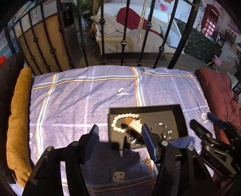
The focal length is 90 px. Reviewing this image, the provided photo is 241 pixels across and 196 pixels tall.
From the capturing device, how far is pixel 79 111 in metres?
0.23

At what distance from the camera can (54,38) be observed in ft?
1.13

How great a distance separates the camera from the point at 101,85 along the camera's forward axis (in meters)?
0.28

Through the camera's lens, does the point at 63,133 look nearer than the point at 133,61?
Yes

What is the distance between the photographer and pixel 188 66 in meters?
1.35

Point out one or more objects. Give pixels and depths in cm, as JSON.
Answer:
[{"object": "black tray", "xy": [182, 119], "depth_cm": 21.3}]

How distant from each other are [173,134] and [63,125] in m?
0.31

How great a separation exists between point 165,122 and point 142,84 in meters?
0.14

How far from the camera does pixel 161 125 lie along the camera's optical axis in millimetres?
237

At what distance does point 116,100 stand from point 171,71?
289mm

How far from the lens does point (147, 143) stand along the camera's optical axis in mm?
86

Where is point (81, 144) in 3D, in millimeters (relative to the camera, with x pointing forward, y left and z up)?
(72, 35, -39)

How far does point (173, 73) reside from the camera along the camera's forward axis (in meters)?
0.35

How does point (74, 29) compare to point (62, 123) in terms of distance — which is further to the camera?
point (74, 29)

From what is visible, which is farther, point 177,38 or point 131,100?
point 177,38

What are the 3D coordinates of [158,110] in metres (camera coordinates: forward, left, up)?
(0.245, -0.109, -0.024)

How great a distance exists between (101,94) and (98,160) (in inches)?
7.11

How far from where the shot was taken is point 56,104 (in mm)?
237
